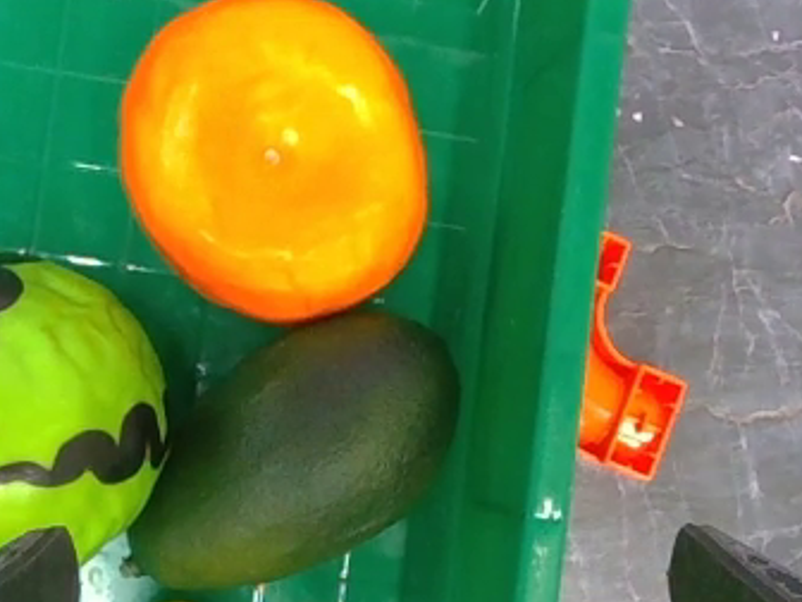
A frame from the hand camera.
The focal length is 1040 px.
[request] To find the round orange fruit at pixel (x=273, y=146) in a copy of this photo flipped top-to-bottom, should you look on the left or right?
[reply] left
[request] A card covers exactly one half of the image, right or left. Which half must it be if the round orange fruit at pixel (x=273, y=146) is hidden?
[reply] left
